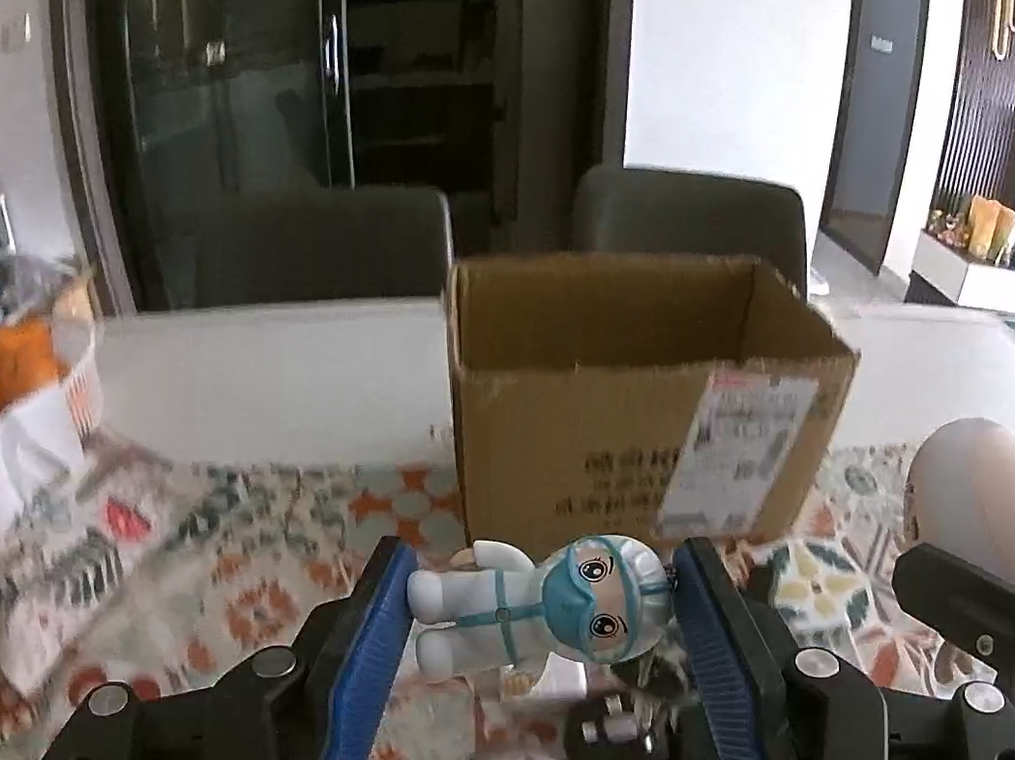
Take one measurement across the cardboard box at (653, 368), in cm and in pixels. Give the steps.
Real size ≈ 20.5 cm
Edges: (649, 256), (660, 544)
Apparent size = √((660 − 649)² + (544 − 256)²) = 288 px
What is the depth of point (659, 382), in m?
0.302
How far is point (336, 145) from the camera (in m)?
1.431
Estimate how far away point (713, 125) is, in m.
1.386
